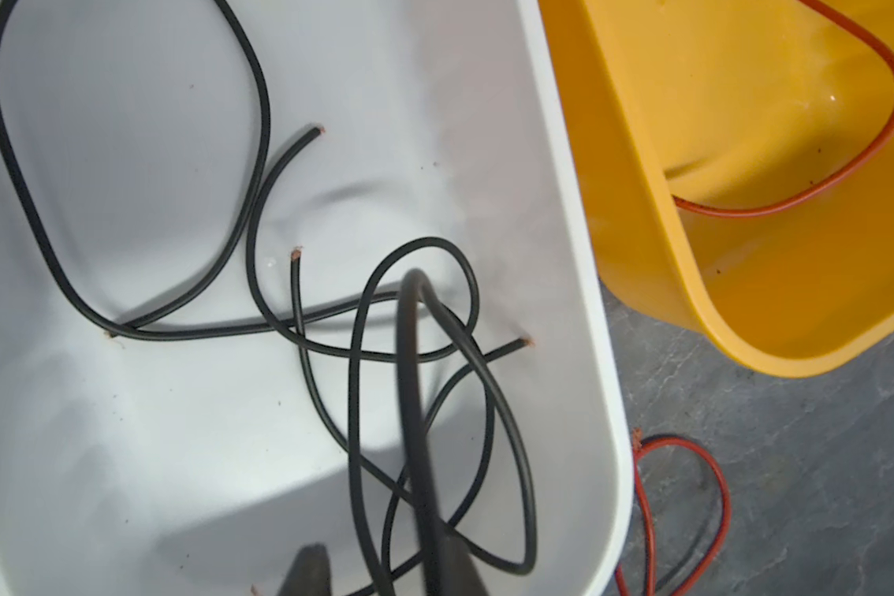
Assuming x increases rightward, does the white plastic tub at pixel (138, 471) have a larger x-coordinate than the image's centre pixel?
no

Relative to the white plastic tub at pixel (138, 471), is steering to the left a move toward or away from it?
toward

